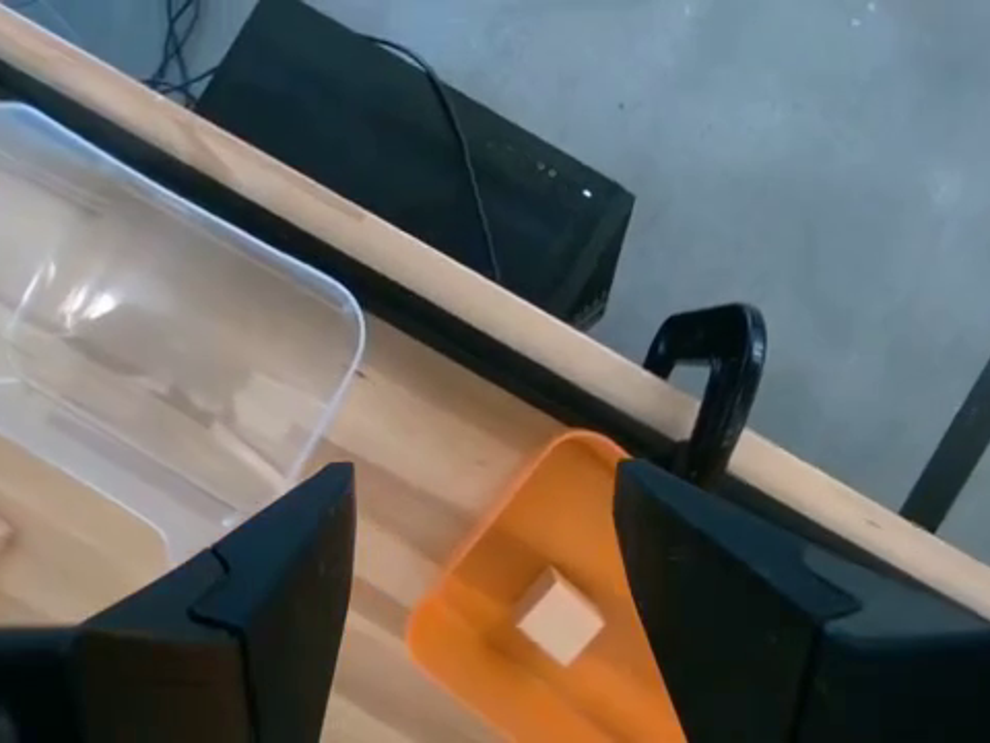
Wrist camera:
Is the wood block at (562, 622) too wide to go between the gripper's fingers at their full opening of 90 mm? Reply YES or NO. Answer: NO.
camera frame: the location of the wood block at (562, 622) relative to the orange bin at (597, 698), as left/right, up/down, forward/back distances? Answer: Left: 22 mm; up: 46 mm; back: 15 mm.
